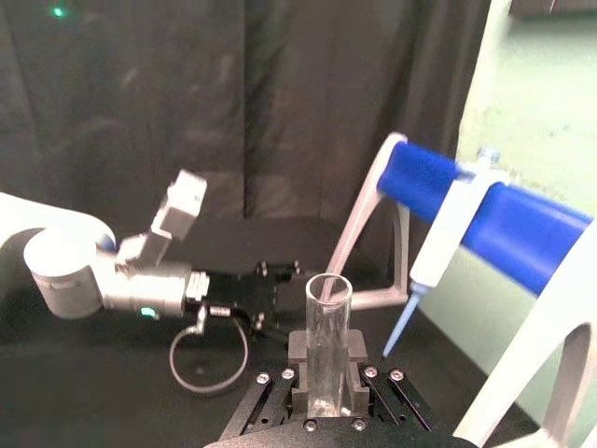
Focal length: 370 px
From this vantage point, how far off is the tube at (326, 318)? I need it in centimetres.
around 13.3 centimetres

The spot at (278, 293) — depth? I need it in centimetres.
around 59.8 centimetres

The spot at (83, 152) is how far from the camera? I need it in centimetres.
around 68.3 centimetres

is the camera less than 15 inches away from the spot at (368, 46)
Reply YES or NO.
NO

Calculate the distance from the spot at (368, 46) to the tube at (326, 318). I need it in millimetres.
around 748 millimetres

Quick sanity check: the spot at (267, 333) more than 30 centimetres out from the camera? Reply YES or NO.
YES

